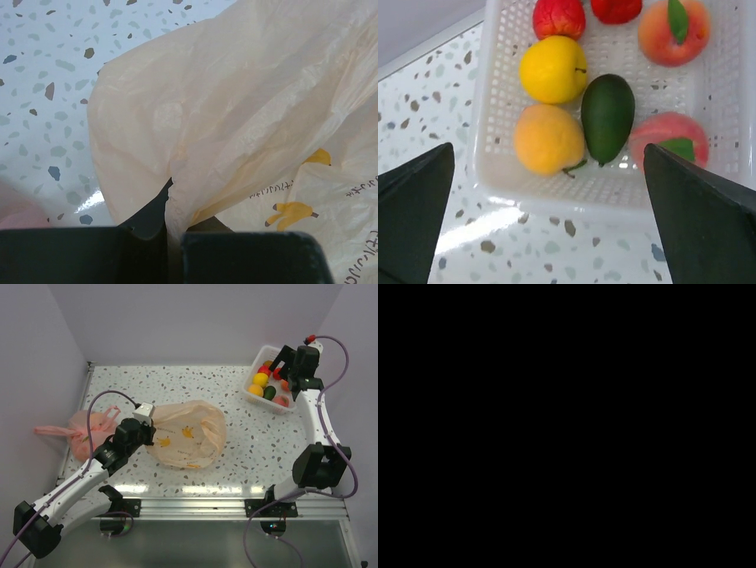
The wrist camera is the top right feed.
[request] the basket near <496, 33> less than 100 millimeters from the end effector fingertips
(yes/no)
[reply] No.
